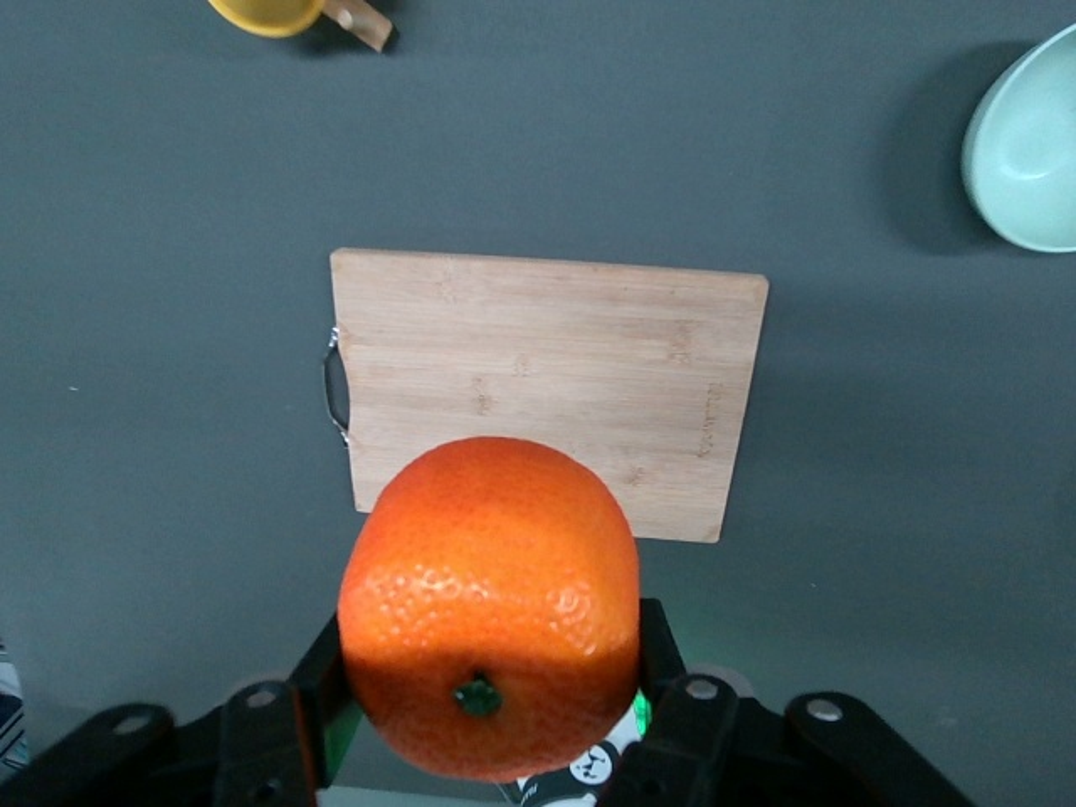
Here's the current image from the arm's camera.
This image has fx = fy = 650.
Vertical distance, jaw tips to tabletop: 0.377 metres
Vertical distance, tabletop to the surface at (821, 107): 0.000 metres
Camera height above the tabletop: 0.498 metres
